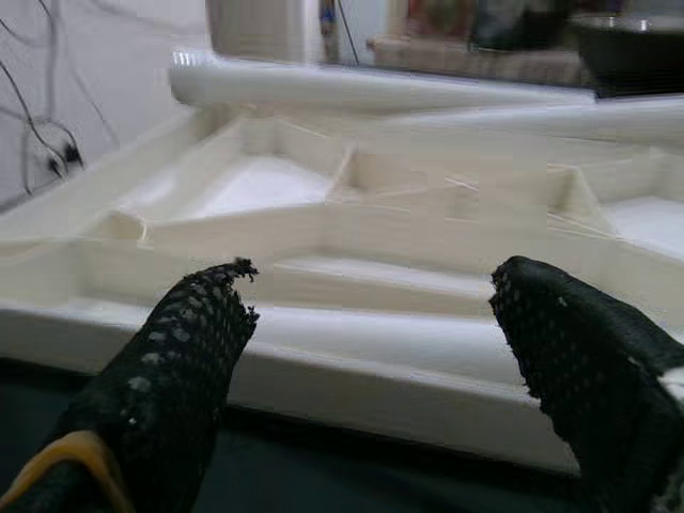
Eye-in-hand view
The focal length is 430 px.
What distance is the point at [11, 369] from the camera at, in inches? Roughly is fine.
The distance between the lens and the point at [11, 369] is 6 in.
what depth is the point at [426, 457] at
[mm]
The point at [426, 457] lies at roughly 124 mm from the camera.
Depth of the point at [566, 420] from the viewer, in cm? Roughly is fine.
Along the camera's viewing axis, the point at [566, 420] is 8 cm out.
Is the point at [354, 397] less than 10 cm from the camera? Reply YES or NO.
NO
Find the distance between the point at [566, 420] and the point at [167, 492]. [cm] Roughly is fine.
Straight-line distance, the point at [566, 420] to the point at [167, 492]: 7 cm.
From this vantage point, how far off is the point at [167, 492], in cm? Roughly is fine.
The distance from the camera to the point at [167, 492] is 6 cm.
